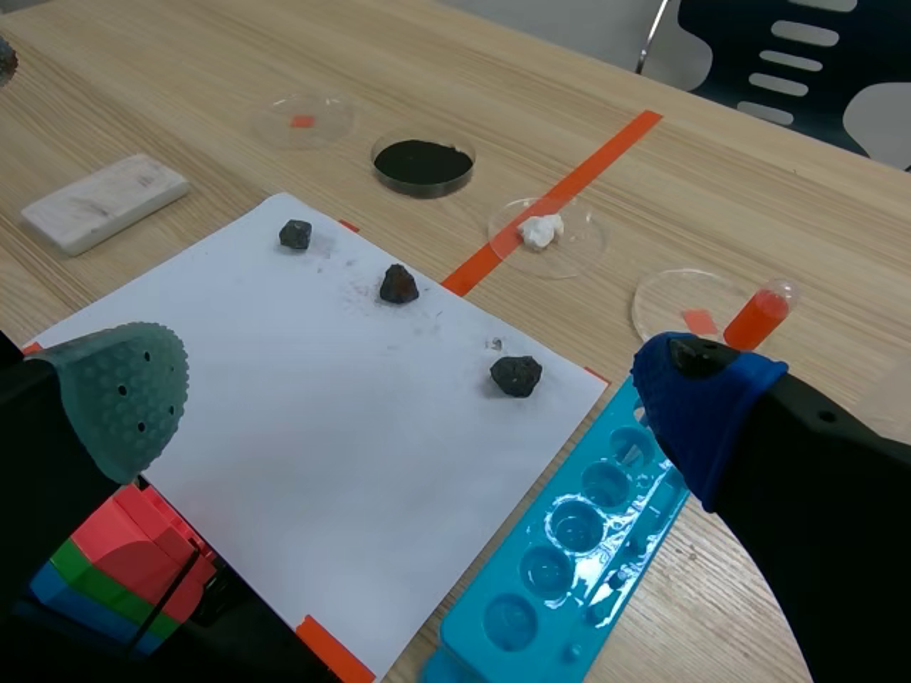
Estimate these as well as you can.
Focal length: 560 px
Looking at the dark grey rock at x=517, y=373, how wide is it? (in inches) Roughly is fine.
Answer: The dark grey rock at x=517, y=373: about 1 in.
